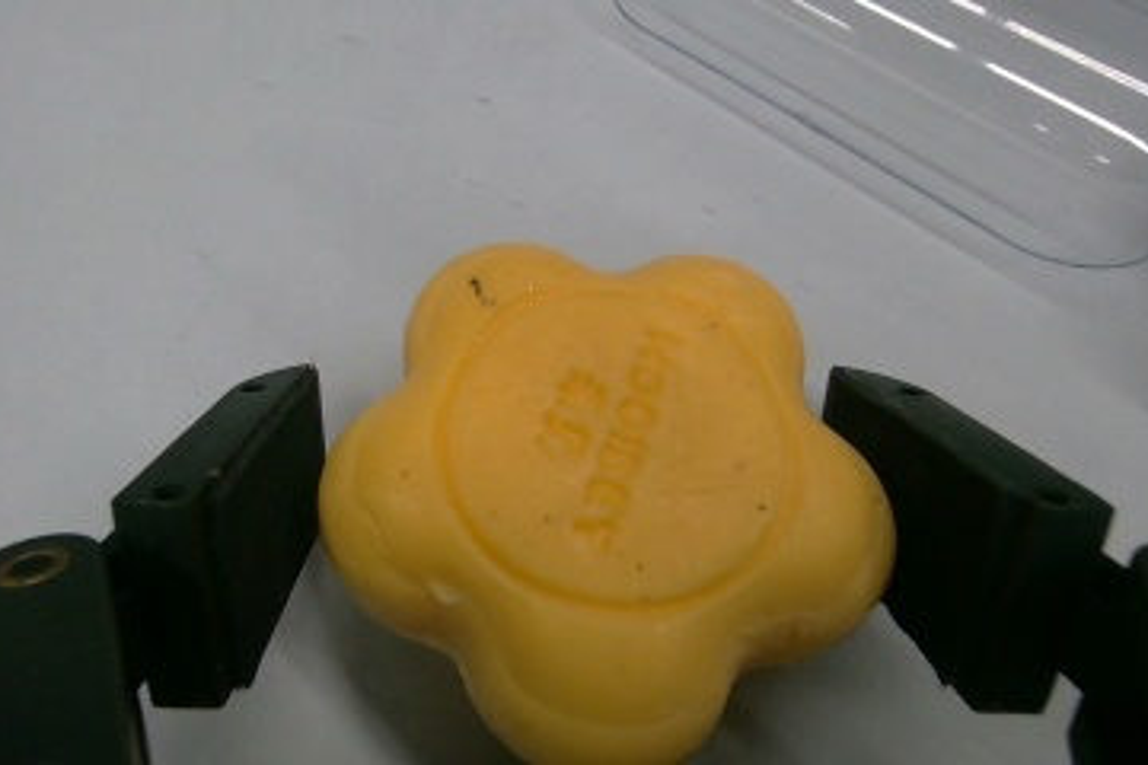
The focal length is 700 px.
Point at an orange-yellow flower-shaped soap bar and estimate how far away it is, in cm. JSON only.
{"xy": [607, 521], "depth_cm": 7.0}
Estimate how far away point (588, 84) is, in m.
0.151
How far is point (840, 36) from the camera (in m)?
0.158
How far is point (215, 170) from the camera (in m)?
0.140
